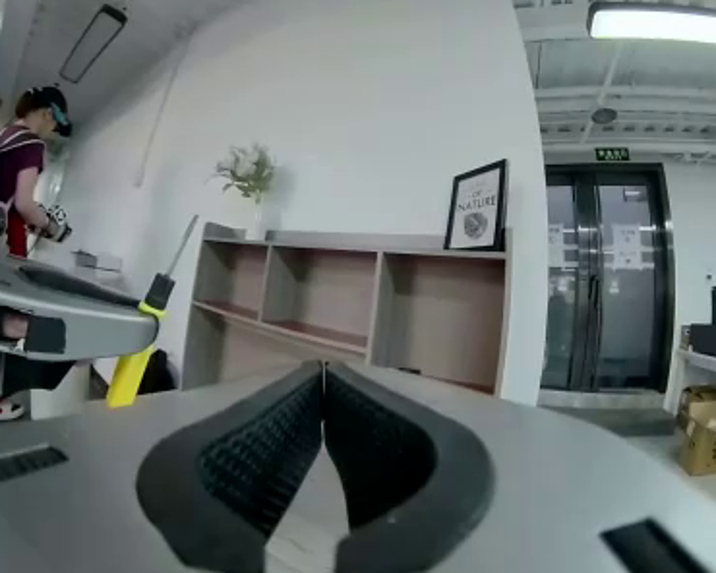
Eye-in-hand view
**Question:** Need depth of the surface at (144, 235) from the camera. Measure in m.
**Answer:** 1.276 m

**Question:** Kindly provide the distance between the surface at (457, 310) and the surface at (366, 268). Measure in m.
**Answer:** 0.249 m

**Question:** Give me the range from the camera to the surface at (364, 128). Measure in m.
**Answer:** 0.782 m

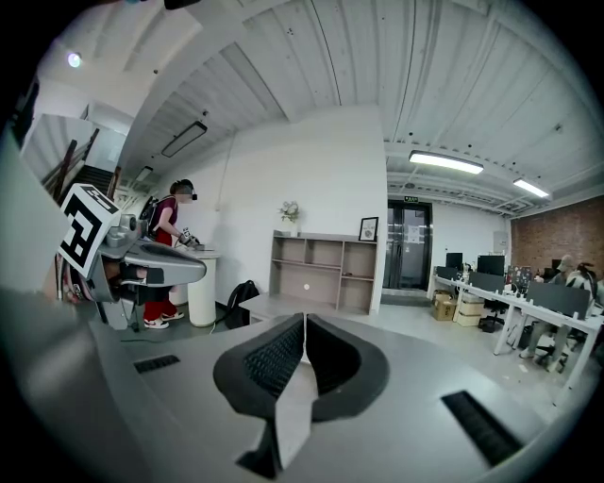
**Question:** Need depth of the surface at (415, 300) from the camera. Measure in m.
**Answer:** 2.880 m

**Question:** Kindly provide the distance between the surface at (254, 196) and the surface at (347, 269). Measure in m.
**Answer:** 1.238 m

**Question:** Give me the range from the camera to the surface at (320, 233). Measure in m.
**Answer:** 1.239 m

